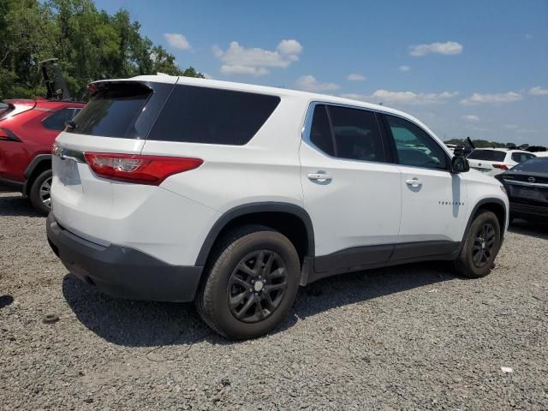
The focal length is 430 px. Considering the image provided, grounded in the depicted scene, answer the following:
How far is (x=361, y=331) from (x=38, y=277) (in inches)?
118

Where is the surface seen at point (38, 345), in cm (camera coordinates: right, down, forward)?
(-158, 94, 291)

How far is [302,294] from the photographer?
4152 mm

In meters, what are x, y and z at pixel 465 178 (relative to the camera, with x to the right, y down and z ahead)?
(2.09, -0.29, 4.74)

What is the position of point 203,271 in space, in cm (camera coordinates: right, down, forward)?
(-48, 45, 297)

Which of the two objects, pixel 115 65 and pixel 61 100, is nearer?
pixel 61 100

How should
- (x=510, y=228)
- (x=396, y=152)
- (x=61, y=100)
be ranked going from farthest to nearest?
(x=510, y=228)
(x=61, y=100)
(x=396, y=152)

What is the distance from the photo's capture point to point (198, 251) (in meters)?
2.83

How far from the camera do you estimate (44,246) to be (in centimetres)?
507

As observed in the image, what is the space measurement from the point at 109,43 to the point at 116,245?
37724mm

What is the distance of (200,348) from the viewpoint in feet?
9.98

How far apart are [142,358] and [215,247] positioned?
872 millimetres

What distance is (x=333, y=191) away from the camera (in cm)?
345

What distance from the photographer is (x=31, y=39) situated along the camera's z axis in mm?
26531

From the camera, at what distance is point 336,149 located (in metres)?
3.59

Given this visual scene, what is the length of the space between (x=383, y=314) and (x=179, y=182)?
2226mm

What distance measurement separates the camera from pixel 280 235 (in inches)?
127

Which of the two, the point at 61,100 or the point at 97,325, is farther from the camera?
the point at 61,100

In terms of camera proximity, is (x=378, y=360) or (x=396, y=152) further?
(x=396, y=152)

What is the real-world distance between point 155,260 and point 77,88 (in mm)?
29848

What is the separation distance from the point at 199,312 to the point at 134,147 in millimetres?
1229

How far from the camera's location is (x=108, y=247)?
268 cm

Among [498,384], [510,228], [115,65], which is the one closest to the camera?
[498,384]
